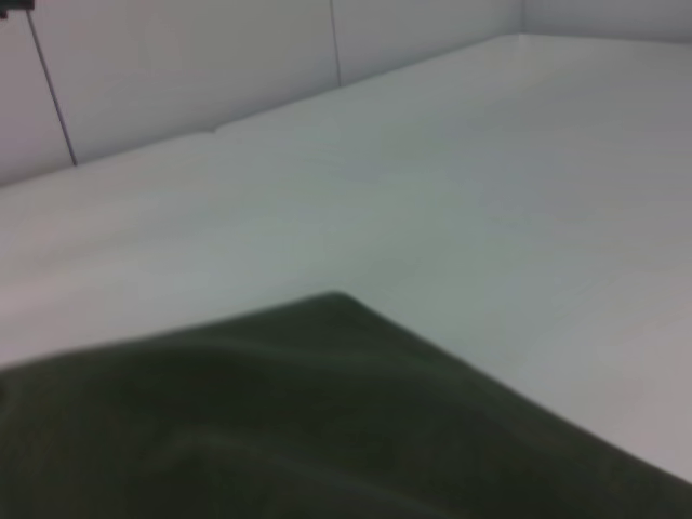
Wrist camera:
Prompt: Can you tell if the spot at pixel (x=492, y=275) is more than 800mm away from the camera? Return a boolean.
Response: False

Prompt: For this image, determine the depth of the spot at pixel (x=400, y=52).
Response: 991mm.

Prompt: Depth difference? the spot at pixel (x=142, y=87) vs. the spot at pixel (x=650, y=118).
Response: 103mm.

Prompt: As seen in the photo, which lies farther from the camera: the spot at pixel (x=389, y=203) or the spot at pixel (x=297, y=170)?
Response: The spot at pixel (x=297, y=170).

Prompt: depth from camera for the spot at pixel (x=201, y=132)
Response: 811mm.

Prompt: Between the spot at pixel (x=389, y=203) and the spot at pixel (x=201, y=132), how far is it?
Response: 363mm.

